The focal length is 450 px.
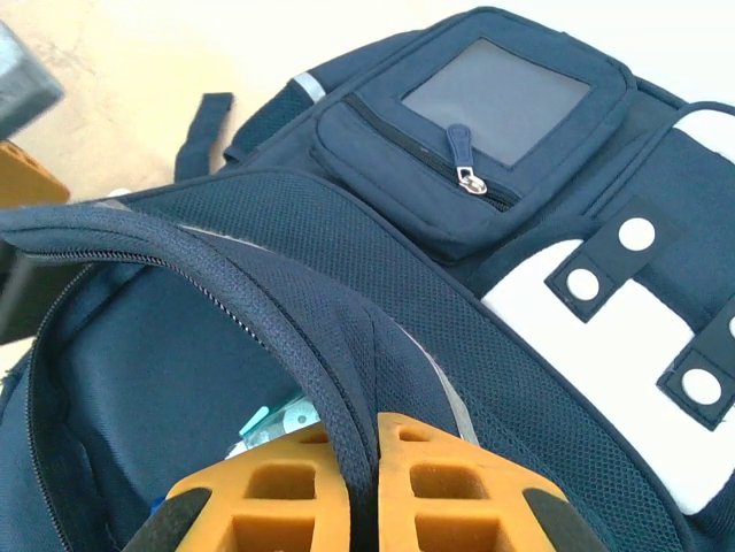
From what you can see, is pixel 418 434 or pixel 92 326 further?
pixel 92 326

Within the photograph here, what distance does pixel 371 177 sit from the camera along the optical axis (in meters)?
0.228

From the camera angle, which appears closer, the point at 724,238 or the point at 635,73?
the point at 724,238

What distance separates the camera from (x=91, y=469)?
0.567 ft

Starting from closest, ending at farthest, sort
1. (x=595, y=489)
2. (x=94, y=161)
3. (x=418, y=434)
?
(x=418, y=434)
(x=595, y=489)
(x=94, y=161)

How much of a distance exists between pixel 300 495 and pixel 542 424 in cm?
11.9

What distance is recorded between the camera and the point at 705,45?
0.356 meters

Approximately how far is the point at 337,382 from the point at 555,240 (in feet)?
0.545

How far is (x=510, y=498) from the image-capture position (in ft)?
0.201

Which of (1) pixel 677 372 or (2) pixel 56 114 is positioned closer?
(1) pixel 677 372

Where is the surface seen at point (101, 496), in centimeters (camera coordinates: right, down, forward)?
(-10.1, 8.5, 17.1)

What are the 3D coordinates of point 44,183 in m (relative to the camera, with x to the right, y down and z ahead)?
(-0.203, -0.057, 0.284)

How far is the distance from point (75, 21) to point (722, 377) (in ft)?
1.809

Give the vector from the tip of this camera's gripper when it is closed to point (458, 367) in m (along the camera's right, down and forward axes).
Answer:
(0.036, 0.003, 0.081)

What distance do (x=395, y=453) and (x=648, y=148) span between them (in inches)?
8.52

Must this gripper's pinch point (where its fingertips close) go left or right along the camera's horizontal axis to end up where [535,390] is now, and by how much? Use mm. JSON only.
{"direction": "right", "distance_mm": 63}

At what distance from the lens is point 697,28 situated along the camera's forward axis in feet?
1.155

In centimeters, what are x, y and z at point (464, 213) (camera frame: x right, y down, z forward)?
(4.7, -2.8, 21.5)

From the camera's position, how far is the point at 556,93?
251 mm

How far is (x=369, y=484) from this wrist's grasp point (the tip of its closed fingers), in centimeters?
2.7

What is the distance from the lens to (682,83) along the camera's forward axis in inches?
14.61

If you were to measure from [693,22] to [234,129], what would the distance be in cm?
36.8

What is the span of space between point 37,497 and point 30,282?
0.084 m

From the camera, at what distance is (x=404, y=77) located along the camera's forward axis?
10.39 inches

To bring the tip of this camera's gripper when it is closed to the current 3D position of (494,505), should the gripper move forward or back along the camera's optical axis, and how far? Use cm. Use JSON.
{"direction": "back", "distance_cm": 3.4}

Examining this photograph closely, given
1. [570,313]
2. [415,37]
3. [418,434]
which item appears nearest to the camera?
[418,434]

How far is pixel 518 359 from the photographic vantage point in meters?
0.175
